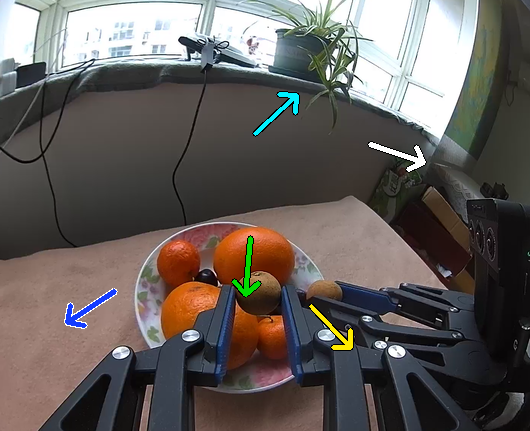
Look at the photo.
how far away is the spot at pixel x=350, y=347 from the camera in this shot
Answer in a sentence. From the viewpoint of this photo, the spot at pixel x=350, y=347 is 2.7 inches away.
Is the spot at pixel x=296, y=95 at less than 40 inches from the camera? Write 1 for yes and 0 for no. 1
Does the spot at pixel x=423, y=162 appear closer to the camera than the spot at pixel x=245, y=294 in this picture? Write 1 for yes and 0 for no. 0
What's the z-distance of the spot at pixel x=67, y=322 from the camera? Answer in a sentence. The image puts the spot at pixel x=67, y=322 at a depth of 5.6 inches.
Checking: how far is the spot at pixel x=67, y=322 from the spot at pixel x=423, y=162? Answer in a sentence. Between the spot at pixel x=67, y=322 and the spot at pixel x=423, y=162, the distance is 48.6 inches.
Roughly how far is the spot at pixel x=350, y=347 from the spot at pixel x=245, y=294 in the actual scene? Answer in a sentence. The real-world distance between the spot at pixel x=350, y=347 and the spot at pixel x=245, y=294 is approximately 2.4 inches.
